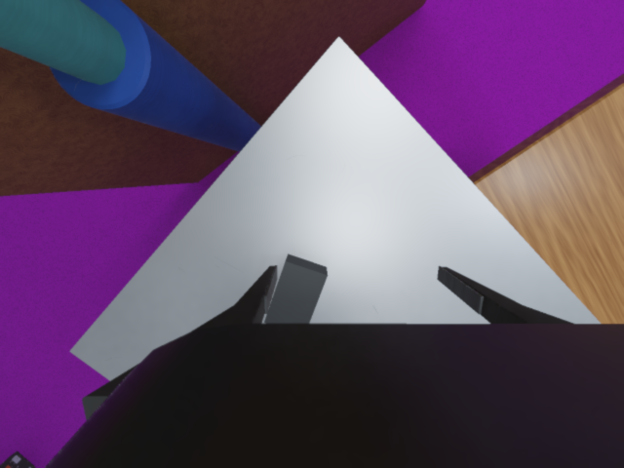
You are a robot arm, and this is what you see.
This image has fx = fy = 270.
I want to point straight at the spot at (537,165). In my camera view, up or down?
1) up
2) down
1
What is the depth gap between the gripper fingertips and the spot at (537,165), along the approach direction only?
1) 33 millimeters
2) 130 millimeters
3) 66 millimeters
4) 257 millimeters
2
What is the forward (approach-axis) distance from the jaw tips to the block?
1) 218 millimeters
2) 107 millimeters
2
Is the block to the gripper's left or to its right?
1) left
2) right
1
